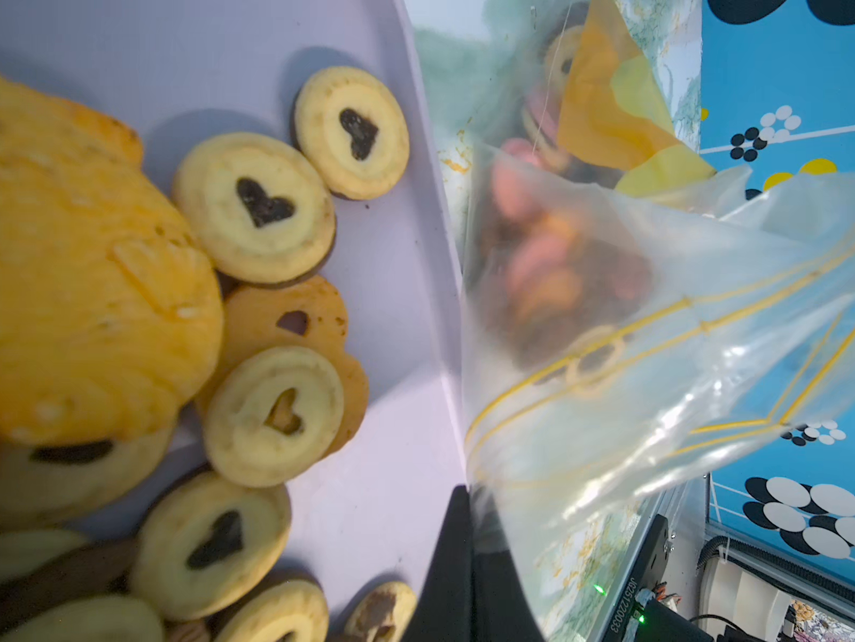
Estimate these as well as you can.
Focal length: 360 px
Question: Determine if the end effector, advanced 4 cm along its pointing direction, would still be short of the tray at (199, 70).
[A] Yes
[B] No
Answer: [B] No

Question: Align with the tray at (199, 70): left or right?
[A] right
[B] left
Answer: [B] left

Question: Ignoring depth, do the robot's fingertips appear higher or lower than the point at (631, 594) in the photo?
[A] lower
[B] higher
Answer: [B] higher

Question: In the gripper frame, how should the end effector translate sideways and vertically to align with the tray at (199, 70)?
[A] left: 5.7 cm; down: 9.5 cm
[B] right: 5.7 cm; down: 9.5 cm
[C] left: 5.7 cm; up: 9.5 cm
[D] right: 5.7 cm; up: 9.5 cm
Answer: [C] left: 5.7 cm; up: 9.5 cm

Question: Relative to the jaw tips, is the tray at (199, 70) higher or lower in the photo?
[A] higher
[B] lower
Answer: [A] higher

